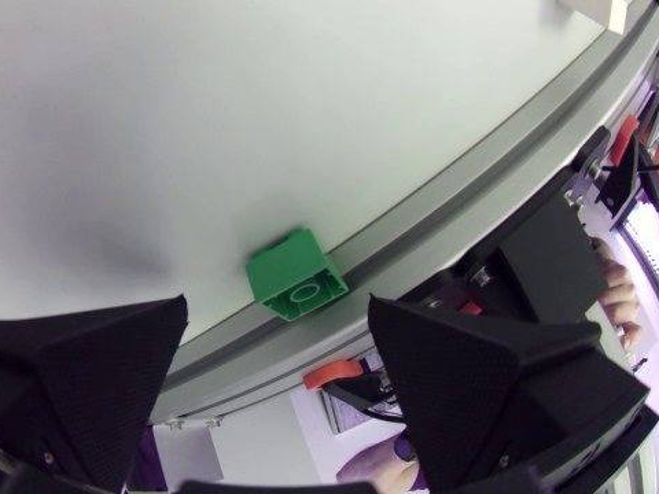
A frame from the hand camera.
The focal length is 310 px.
What's the spatial distance between pixel <91, 281> and pixel <72, 162>?
Options: 1.8 centimetres | 6.0 centimetres | 3.3 centimetres | 10.9 centimetres
6.0 centimetres
the depth at pixel <221, 58>?
Options: 10.3 centimetres | 6.3 centimetres
6.3 centimetres
Tell me the distance from the viewpoint to pixel <72, 162>.
Options: 3.4 centimetres | 6.2 centimetres | 21.5 centimetres | 11.6 centimetres
6.2 centimetres
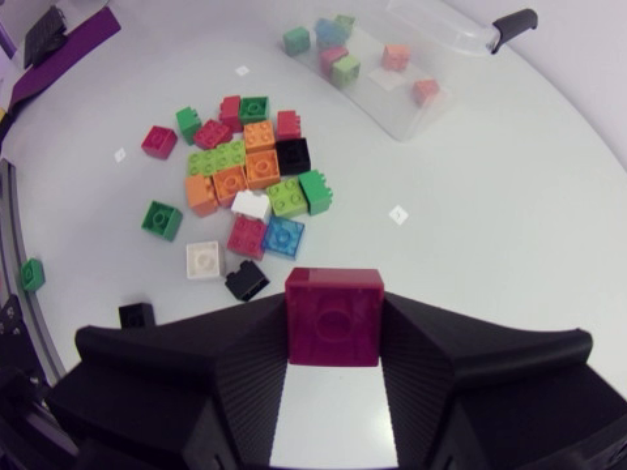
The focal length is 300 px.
What's the spatial distance between pixel <380, 43> and pixel <574, 85>?
Options: 88.3 centimetres | 46.4 centimetres | 24.3 centimetres
46.4 centimetres
the depth at pixel <529, 47>?
Options: 52.9 centimetres | 107.8 centimetres | 37.1 centimetres | 75.5 centimetres
37.1 centimetres
Tell me the distance from the viewpoint to pixel <380, 43>.
Options: 21.5 centimetres | 40.7 centimetres | 76.8 centimetres | 145.2 centimetres
21.5 centimetres
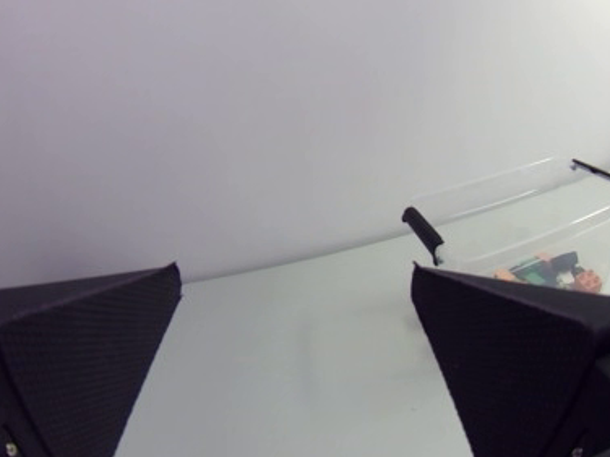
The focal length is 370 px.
What's the spatial distance between pixel <604, 183> and pixel <119, 136>?
Options: 118.3 centimetres | 83.5 centimetres
83.5 centimetres
the depth at pixel <500, 311>?
Options: 11.7 centimetres | 3.5 centimetres | 21.4 centimetres | 6.4 centimetres
6.4 centimetres
Tell me the distance from the viewpoint to pixel <304, 394>.
Options: 44.4 centimetres | 22.9 centimetres
44.4 centimetres
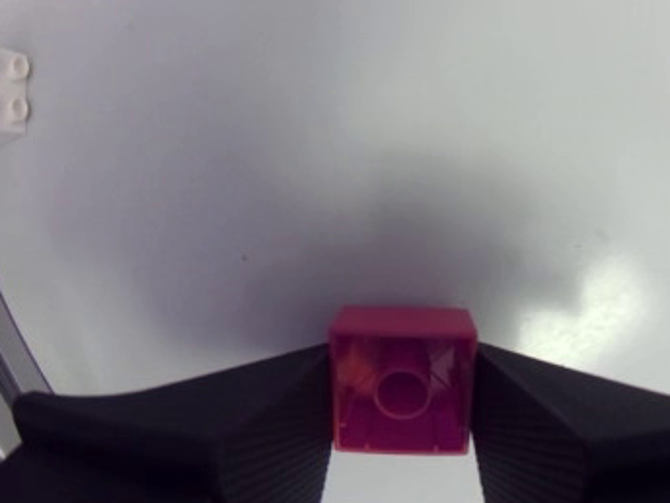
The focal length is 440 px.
What's the spatial distance between pixel <67, 390> and pixel <435, 207>?
Options: 29.5 centimetres | 15.2 centimetres
15.2 centimetres
the depth at pixel <226, 297>?
Options: 12.5 centimetres | 22.6 centimetres | 40.6 centimetres
12.5 centimetres
Tell me the distance from the viewpoint to pixel <267, 154>.
Options: 7.0 centimetres | 4.2 centimetres | 11.7 centimetres
11.7 centimetres
